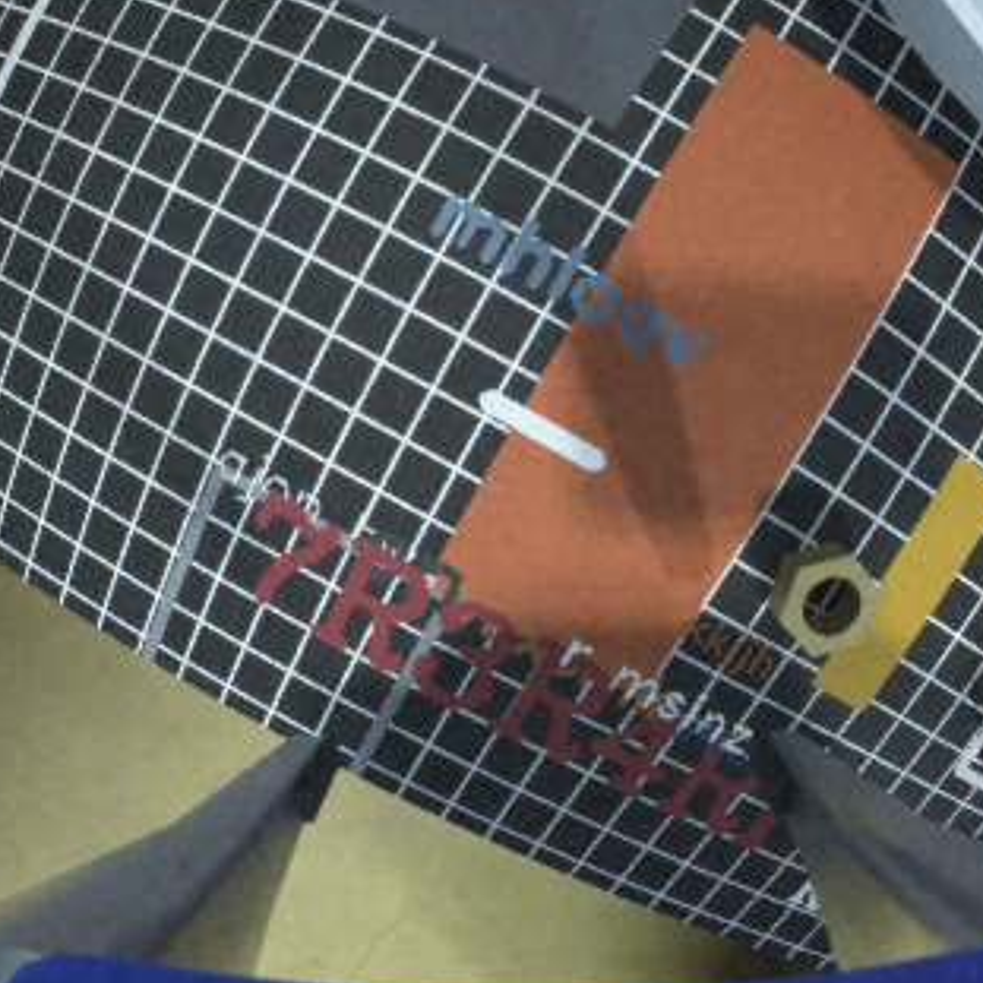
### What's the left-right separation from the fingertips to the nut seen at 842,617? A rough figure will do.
5 centimetres to the right

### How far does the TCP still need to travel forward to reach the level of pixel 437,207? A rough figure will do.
2 centimetres

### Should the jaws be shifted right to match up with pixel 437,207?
no

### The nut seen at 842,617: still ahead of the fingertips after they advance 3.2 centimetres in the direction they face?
no

